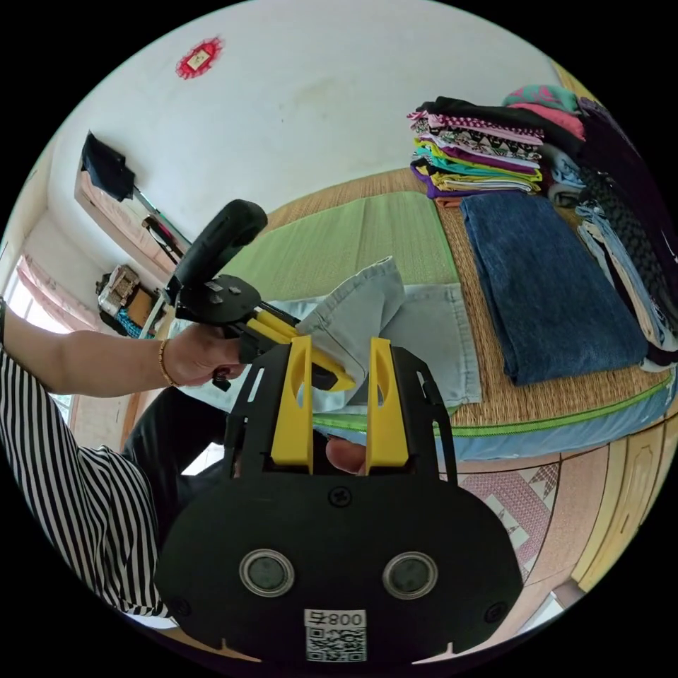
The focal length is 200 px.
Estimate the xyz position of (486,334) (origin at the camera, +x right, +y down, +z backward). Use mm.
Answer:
(237, -9, -265)

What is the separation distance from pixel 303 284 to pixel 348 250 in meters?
0.150

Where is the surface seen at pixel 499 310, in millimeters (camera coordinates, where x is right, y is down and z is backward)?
(247, -46, -244)

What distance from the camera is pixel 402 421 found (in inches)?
2.76

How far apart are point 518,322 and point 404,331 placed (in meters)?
0.185

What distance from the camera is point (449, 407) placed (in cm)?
23.7

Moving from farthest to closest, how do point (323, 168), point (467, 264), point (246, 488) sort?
1. point (323, 168)
2. point (467, 264)
3. point (246, 488)

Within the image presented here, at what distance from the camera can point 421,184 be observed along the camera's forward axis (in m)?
0.554

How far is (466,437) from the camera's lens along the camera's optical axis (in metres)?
0.217

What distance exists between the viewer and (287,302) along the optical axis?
0.478 meters

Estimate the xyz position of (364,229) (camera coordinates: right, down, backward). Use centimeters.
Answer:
(7.3, -31.7, -52.2)

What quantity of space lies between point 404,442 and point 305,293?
0.459 m

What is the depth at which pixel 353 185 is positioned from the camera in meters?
0.723

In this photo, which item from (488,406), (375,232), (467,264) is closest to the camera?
(488,406)

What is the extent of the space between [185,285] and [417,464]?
0.214 m

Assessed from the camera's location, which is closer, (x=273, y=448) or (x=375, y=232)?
(x=273, y=448)

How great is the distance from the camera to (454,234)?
0.395 m

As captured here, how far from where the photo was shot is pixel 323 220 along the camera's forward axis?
2.105 feet

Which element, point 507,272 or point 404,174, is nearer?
point 507,272

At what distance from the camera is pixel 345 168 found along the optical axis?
0.724 metres

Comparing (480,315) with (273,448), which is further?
(480,315)

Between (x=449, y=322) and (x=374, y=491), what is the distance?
31.0cm

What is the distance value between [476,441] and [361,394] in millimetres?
187
